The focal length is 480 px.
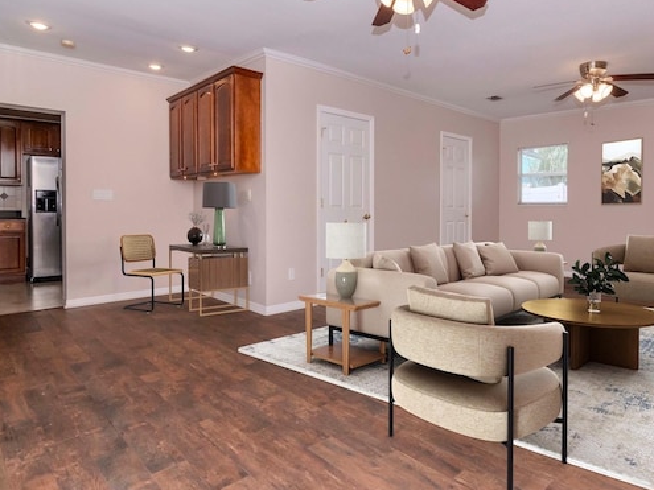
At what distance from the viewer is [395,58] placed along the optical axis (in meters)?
5.26

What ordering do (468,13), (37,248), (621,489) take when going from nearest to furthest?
(621,489), (468,13), (37,248)

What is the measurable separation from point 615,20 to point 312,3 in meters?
2.61

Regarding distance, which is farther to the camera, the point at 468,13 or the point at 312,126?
the point at 312,126

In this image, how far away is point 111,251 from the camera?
234 inches

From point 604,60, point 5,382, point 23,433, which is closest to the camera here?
point 23,433

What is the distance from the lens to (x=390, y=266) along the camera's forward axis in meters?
3.55

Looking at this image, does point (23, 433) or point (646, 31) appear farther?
point (646, 31)

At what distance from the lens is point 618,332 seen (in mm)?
3238

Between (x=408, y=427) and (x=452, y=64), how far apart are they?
4322mm

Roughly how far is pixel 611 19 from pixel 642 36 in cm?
62

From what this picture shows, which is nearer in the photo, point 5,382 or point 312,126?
point 5,382

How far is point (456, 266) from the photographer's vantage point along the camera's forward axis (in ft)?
15.3

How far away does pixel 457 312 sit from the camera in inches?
76.0

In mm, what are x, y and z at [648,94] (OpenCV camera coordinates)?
(4456, -2091, 6411)

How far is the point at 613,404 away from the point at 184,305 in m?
4.46

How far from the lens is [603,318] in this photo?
3083mm

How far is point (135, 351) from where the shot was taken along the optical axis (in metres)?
3.87

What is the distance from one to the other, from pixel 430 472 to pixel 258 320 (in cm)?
318

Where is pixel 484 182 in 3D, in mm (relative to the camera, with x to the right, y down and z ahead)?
(2727, -1073, 8143)

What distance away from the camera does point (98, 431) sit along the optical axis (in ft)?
8.15

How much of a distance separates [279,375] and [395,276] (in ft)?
3.45

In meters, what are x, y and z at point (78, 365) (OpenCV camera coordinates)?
(-1.79, 0.87, 3.56)
